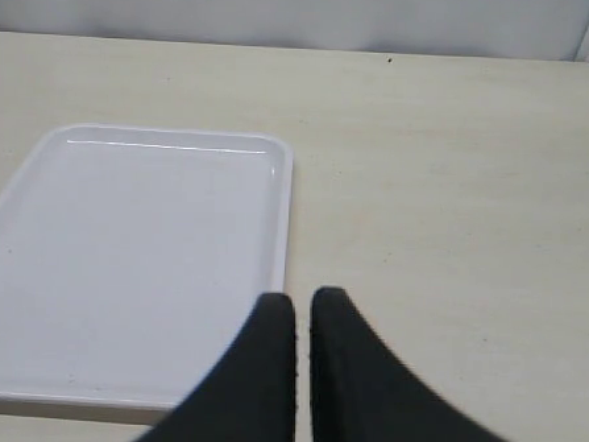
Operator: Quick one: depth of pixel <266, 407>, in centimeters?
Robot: 7.7 cm
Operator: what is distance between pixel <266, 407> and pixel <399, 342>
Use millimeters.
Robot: 292 mm
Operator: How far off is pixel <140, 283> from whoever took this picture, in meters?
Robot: 0.383 m
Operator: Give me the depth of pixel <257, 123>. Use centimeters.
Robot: 53.8 cm
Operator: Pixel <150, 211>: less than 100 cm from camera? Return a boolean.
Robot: true
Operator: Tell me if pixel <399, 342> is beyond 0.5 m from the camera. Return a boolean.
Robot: false
